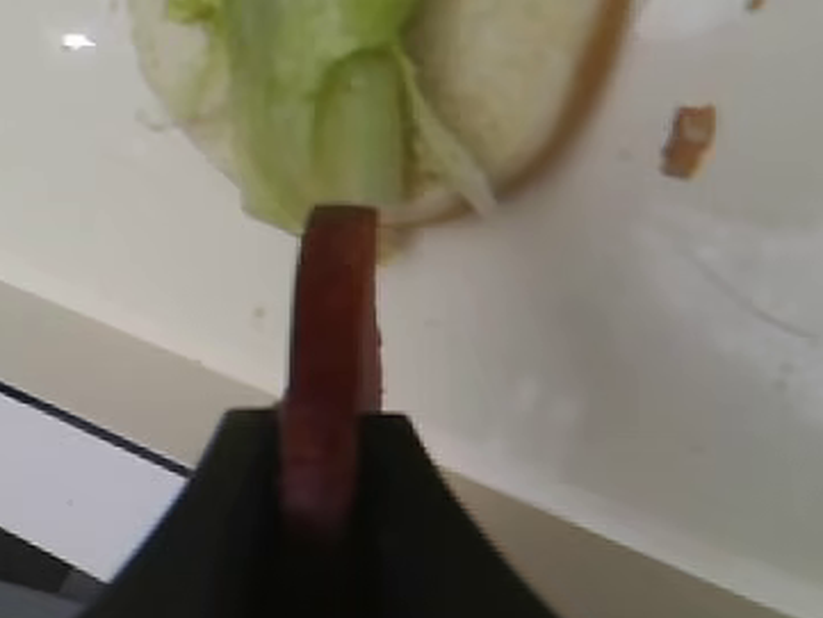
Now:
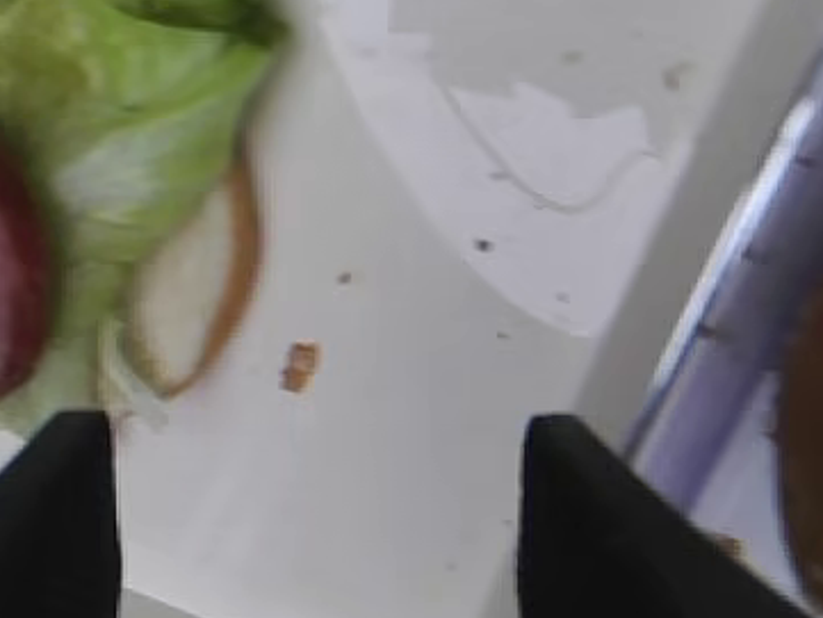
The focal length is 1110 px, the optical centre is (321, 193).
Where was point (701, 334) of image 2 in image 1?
out of view
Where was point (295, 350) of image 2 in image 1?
[682, 116]
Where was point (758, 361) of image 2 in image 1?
out of view
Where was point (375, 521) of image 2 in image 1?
[792, 356]
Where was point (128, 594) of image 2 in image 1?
[443, 471]
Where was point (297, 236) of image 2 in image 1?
out of view
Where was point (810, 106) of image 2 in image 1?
out of view
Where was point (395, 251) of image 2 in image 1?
out of view
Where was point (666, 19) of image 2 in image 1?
out of view
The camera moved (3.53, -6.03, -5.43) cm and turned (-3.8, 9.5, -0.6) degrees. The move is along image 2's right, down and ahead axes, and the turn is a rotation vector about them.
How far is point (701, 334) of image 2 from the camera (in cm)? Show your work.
Match in image 1: out of view, so can't triangulate
Estimated depth ~ 22.5 cm
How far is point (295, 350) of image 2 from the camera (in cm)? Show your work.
Match in image 1: (682, 116)
Lens distortion: small
With the camera's turn undone = (682, 116) rotated by (3.8, -9.5, 0.6) degrees = (490, 49)
Shift in y = 49 - 350 = -301 px
Pixels from centre = 49 - 193 = -144 px
Depth = (focal length * move down - pixels from centre * move ahead) / shift = (1110 * (-6.03) - (-144) * (-5.43)) / (-301) = (-6693.3 - 781.92) / (-301) = -7475.22 / (-301) = 24.8 cm
